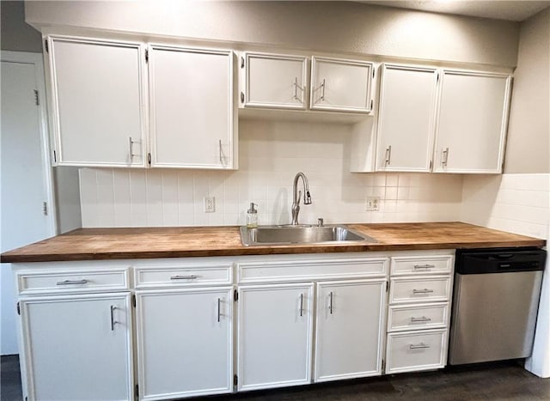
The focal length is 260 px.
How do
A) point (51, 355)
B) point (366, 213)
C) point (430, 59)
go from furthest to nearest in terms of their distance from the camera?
point (366, 213), point (430, 59), point (51, 355)

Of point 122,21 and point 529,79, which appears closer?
point 122,21

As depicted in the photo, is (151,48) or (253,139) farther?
(253,139)

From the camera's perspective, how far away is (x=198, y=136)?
172 centimetres

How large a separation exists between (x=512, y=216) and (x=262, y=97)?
205 cm

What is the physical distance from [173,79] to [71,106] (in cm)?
62

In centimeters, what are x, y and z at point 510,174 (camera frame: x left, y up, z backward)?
(-181, 20, -203)

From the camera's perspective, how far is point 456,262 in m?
1.75

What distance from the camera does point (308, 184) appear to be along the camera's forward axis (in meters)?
2.18

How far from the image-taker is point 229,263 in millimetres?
1501

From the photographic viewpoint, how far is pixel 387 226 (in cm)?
222

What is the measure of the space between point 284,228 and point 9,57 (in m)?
2.28

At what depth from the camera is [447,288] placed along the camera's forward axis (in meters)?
1.77

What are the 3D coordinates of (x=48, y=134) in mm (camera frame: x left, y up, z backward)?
(1633, 477, -1905)

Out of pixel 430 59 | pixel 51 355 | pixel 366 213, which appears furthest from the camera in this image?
pixel 366 213

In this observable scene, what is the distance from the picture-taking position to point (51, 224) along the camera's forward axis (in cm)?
197

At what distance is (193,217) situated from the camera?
207 centimetres

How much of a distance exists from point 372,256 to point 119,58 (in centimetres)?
196

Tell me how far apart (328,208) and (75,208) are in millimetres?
2003

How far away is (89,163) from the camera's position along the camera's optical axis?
1646 mm

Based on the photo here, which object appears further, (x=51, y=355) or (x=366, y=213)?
(x=366, y=213)

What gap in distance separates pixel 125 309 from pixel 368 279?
4.64ft

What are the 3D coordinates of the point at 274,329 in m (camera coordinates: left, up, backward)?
(0.00, -0.77, -1.58)
